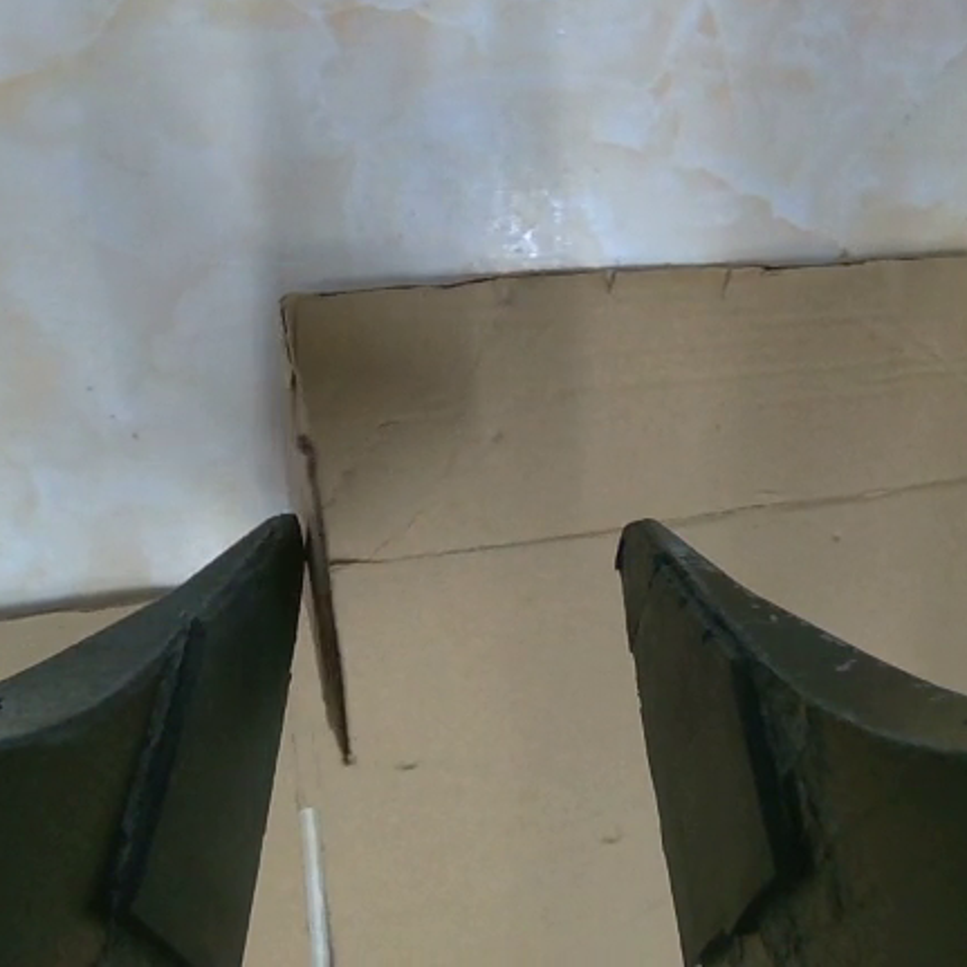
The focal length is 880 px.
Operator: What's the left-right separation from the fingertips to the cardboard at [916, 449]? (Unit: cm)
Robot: right: 11.2cm
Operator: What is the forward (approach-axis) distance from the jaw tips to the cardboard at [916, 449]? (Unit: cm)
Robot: 5.8cm
